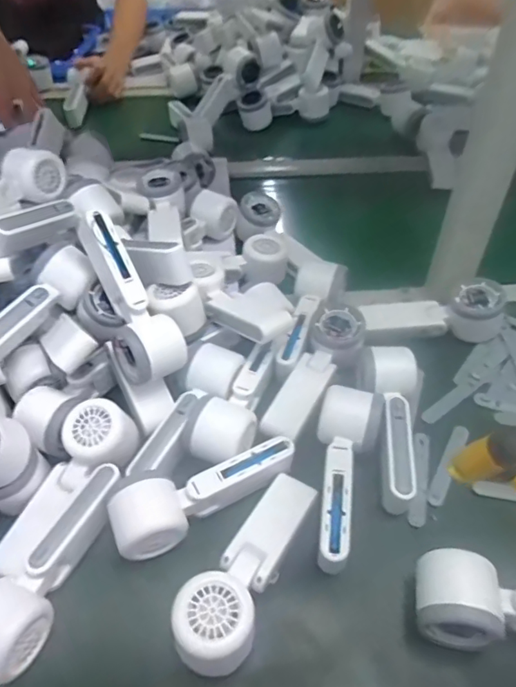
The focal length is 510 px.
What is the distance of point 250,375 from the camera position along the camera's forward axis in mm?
505

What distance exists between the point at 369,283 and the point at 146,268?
0.603 meters

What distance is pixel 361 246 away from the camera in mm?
1003

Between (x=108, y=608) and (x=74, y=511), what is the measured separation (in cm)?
8.3

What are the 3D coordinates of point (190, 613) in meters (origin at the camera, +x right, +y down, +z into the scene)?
(-0.047, 0.188, 0.350)

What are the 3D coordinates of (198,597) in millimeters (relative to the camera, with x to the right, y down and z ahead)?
(-43, 181, 357)

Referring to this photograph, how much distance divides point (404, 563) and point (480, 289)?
31.3cm

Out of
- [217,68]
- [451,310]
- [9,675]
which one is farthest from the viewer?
[217,68]

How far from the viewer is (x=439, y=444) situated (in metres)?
0.500

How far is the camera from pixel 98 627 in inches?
15.65

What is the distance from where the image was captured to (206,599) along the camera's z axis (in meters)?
0.357

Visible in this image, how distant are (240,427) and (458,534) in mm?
209

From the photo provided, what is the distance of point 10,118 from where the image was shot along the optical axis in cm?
80.3

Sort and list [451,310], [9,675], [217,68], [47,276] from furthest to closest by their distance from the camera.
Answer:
[217,68]
[451,310]
[47,276]
[9,675]

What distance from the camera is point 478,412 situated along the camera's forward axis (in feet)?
1.703

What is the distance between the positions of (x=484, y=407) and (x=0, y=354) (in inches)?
18.79

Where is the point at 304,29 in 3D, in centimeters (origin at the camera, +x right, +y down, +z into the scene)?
(8.9, -60.5, 97.7)

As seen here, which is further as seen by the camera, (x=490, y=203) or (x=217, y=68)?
(x=217, y=68)

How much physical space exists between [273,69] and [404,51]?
16.54 inches

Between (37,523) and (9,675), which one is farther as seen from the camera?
(37,523)

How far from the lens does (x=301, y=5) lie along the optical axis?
1033 millimetres

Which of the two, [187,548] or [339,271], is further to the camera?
[339,271]

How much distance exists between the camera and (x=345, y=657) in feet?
1.226
